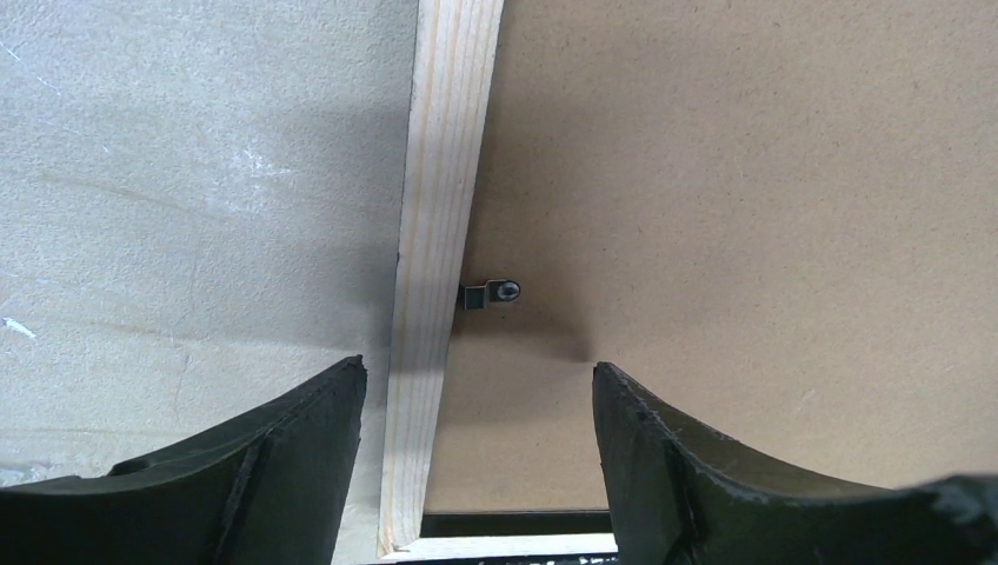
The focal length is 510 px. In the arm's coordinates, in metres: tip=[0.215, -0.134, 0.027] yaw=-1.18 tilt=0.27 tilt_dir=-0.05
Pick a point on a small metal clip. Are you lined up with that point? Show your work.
Small metal clip: pixel (493, 292)
Where the gripper would land: (476, 343)
Error right in the picture ~ 0.005 m
Error up in the picture ~ 0.020 m
Picture right, in the arm's axes = (cos(yaw), sin(yaw)) = (cos(-1.18), sin(-1.18)) = (0.381, -0.925)
Picture up, in the arm's axes = (-sin(yaw), cos(yaw)) = (0.925, 0.381)
Move = error right * picture right + error up * picture up = 0.005 * (0.381, -0.925) + 0.020 * (0.925, 0.381) = (0.020, 0.003) m
New position = tip + move = (0.215, -0.134) + (0.020, 0.003) = (0.235, -0.131) m
Distance to move = sqrt(0.020**2 + 0.003**2) = 0.02022 m
Lined up (within 0.02 m)? 0.02022 >= 0.02, so no
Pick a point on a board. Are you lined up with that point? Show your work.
Board: pixel (730, 177)
Where the gripper would land: (476, 343)
Error right in the picture ~ 0.070 m
Error up in the picture ~ 0.052 m
Picture right, in the arm's axes = (cos(yaw), sin(yaw)) = (cos(-1.18), sin(-1.18)) = (0.381, -0.925)
Picture up, in the arm's axes = (-sin(yaw), cos(yaw)) = (0.925, 0.381)
Move = error right * picture right + error up * picture up = 0.070 * (0.381, -0.925) + 0.052 * (0.925, 0.381) = (0.075, -0.045) m
New position = tip + move = (0.215, -0.134) + (0.075, -0.045) = (0.290, -0.179) m
Distance to move = sqrt(0.075**2 + (-0.045)**2) = 0.087 m
Lined up (within 0.02 m)? 0.087 >= 0.02, so no
